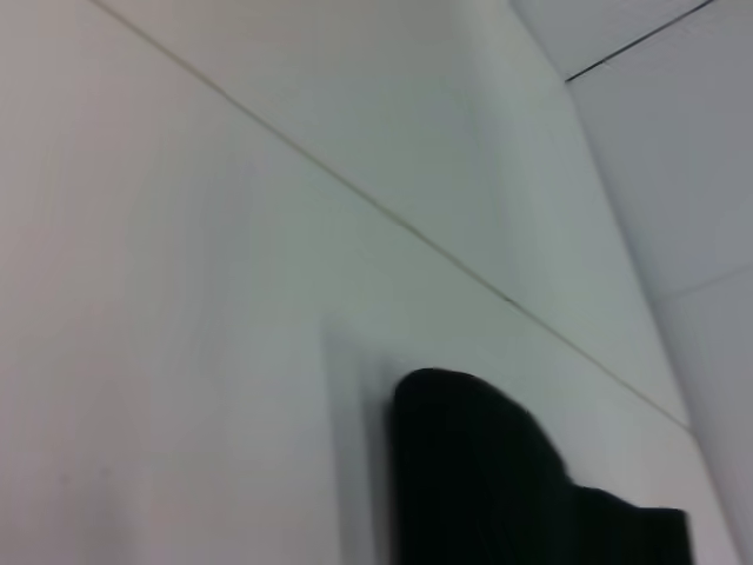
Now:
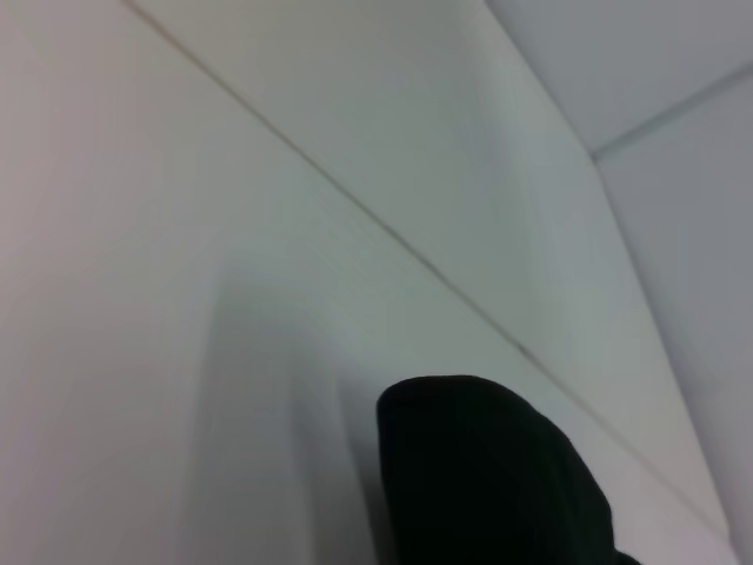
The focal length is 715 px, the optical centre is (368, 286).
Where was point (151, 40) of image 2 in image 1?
[182, 93]
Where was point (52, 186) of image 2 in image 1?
[140, 257]
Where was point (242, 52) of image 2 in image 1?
[250, 75]
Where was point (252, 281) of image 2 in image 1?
[284, 293]
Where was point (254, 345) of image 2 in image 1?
[292, 347]
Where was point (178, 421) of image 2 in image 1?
[250, 422]
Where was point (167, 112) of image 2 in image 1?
[204, 160]
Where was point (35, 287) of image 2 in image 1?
[146, 343]
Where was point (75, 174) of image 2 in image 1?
[153, 241]
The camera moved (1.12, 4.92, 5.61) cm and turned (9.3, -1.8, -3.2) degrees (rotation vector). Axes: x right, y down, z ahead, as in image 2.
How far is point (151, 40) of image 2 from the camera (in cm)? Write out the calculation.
Match in image 1: (182, 93)
Lens distortion: small
With the camera's turn undone = (182, 93) rotated by (-9.3, 1.8, 3.2) degrees = (219, 205)
Shift in y = 205 - 40 = 165 px
Pixels from centre = 205 - 286 = -81 px
Depth = (focal length × move down - pixels from centre × move ahead) / shift = (715 × 4.92 - (-81) × 5.61) / 165 = (3517.8 - (-454.41)) / 165 = 3972.21 / 165 = 24.1 cm
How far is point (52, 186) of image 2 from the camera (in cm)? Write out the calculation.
Match in image 1: (140, 257)
Lens distortion: small
With the camera's turn undone = (140, 257) rotated by (-9.3, 1.8, 3.2) degrees = (162, 361)
Shift in y = 361 - 186 = 175 px
Pixels from centre = 361 - 286 = 75 px
Depth = (focal length × move down - pixels from centre × move ahead) / shift = (715 × 4.92 - 75 × 5.61) / 175 = (3517.8 - 420.75) / 175 = 3097.05 / 175 = 17.7 cm
